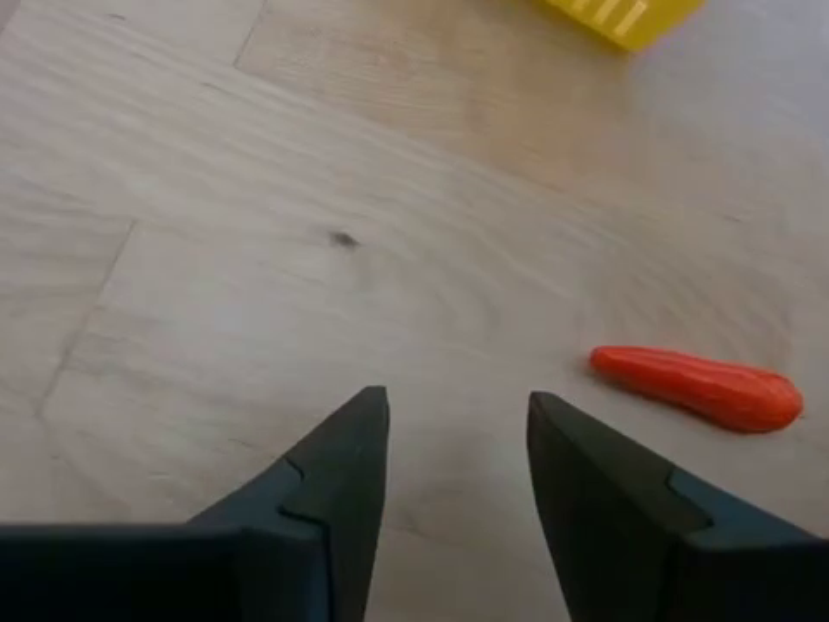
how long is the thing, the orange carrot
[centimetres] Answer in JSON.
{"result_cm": 5.3}
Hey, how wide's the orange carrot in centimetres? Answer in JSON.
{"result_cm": 1.3}
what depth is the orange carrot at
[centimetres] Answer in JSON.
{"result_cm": 13.6}
